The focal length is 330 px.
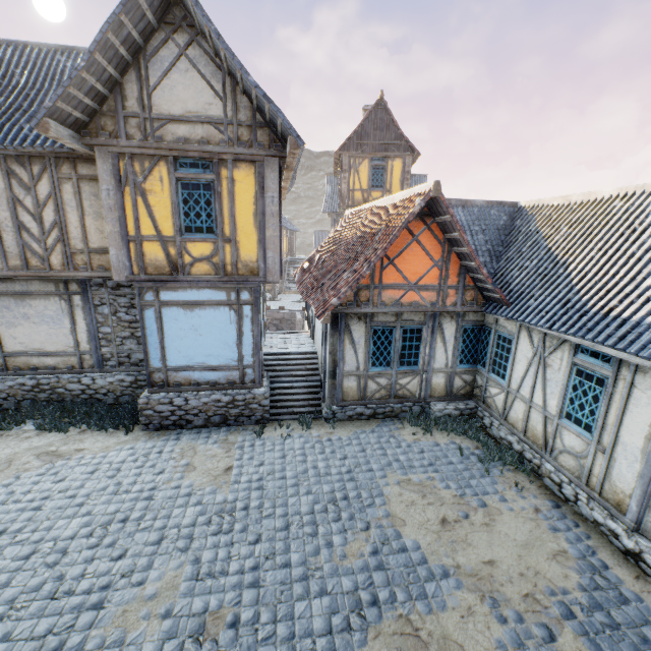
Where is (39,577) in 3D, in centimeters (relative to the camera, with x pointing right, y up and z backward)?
(-441, -387, -501)

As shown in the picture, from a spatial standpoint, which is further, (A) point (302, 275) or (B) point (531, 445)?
(A) point (302, 275)

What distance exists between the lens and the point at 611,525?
5.84m

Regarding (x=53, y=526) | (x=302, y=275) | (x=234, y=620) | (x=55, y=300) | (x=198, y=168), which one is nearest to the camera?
(x=234, y=620)

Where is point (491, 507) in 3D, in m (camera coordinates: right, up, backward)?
(3.35, -3.66, -6.56)

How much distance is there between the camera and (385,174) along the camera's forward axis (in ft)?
63.6

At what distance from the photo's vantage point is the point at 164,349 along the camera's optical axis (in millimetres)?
8531

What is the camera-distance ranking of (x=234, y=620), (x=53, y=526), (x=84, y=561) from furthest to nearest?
(x=53, y=526), (x=84, y=561), (x=234, y=620)

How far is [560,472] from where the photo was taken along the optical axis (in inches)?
275

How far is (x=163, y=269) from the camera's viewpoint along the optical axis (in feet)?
26.6

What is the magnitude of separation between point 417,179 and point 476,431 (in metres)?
21.6

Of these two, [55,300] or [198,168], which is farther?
[55,300]

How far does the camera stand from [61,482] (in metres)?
6.91

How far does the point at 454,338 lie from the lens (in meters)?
9.51

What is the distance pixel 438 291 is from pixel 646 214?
4292 mm

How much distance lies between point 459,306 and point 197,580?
7.99 metres

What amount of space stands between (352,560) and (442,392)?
19.1ft

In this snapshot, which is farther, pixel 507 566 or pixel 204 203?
pixel 204 203

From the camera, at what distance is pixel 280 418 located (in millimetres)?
9422

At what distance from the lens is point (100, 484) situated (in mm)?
6879

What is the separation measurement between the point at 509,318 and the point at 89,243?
1085cm

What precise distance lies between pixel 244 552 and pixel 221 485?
1742 mm

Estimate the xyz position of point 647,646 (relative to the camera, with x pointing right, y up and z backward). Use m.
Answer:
(4.29, -4.28, -4.34)
